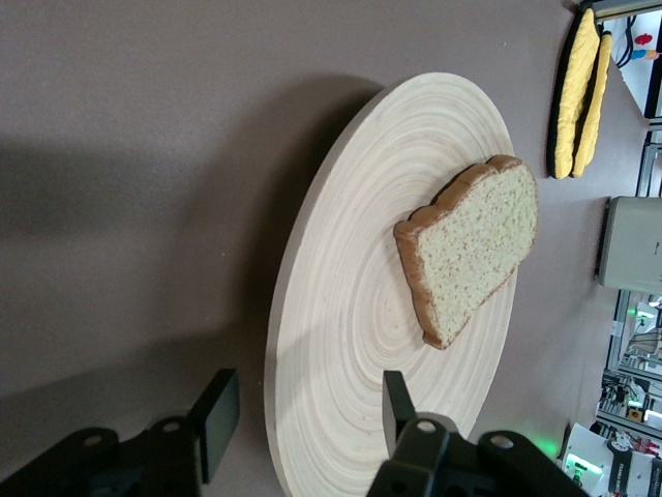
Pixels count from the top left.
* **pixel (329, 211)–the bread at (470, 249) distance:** 0.163 meters.
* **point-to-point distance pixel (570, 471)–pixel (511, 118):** 1.048 meters.
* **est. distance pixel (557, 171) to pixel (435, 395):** 0.408 meters.
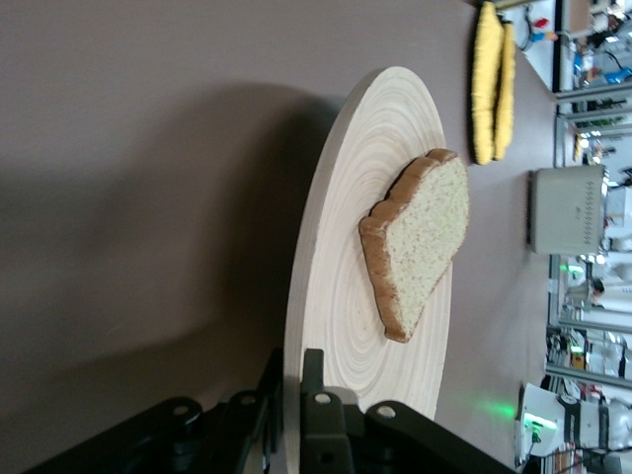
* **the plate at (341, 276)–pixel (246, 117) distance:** 0.108 meters.
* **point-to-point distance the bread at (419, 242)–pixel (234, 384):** 0.165 meters.
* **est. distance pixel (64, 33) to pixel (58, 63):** 0.012 meters.
